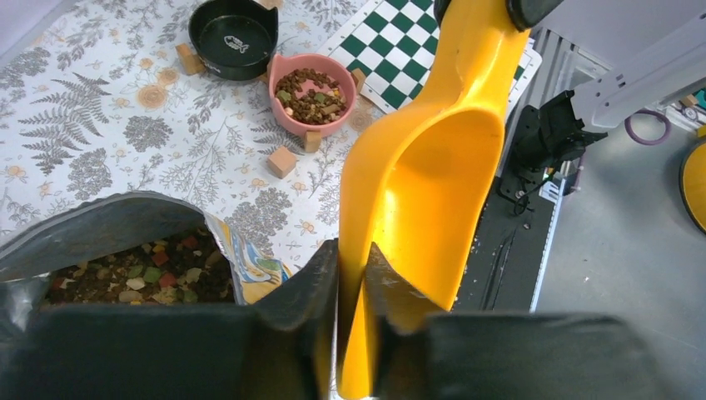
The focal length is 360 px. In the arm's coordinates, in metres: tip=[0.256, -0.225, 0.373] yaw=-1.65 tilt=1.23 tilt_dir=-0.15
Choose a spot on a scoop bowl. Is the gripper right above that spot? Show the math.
Scoop bowl: at (433, 158)
Where the gripper would land: (349, 248)
Error right in the image ≈ 0.032 m
Error up in the image ≈ 0.037 m
Image right, in the arm's axes = (cos(yaw), sin(yaw)) = (cos(-1.65), sin(-1.65)) = (-0.079, -0.997)
Image up, in the arm's axes = (-sin(yaw), cos(yaw)) = (0.997, -0.079)
Move = error right × image right + error up × image up = 0.032 × (-0.079, -0.997) + 0.037 × (0.997, -0.079) = (0.034, -0.035) m
New position = tip + move = (0.256, -0.225) + (0.034, -0.035) = (0.290, -0.260) m
Length of the move = √(0.034² + (-0.035)²) = 0.049 m
Lined up (within 0.02 m)? 0.049 ≥ 0.02, so no
